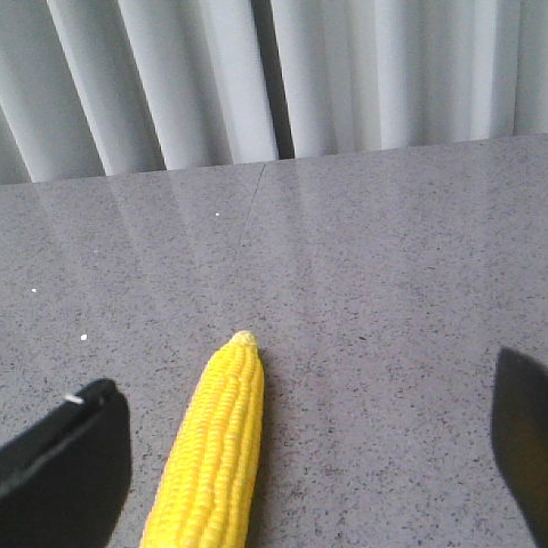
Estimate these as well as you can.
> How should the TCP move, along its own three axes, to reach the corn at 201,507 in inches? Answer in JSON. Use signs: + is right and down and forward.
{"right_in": -2.1, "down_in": 5.3, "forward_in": 4.5}
